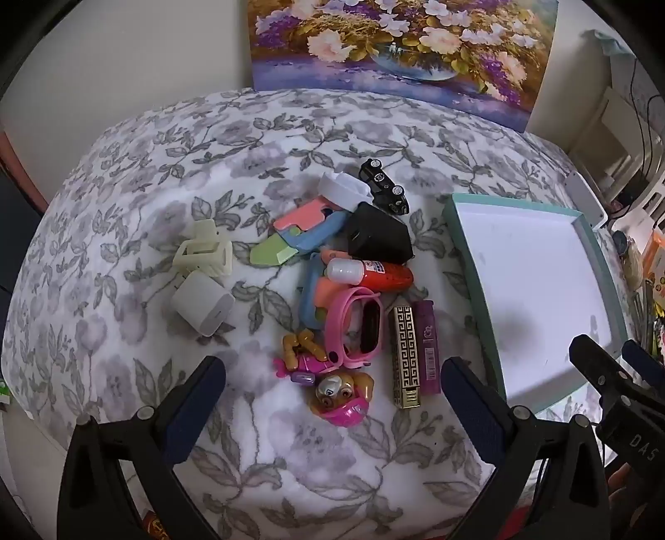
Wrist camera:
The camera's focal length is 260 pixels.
How far is the pink toy pup near (337, 395) located from the spot at (343, 145) (mm)? Use a full sentence. The estimated distance from the spot at (343, 145) to the pink toy pup near (337, 395) is 300 millimeters.
The purple lighter near (430, 347) — depth (mm)? Use a full sentence. Relative to the camera, the purple lighter near (430, 347) sits at a depth of 193 millimeters.
What's the z-distance of the black toy car near (385, 187) from the camera (mm)? Use a full sentence. The black toy car near (385, 187) has a depth from the camera of 239 millimeters.
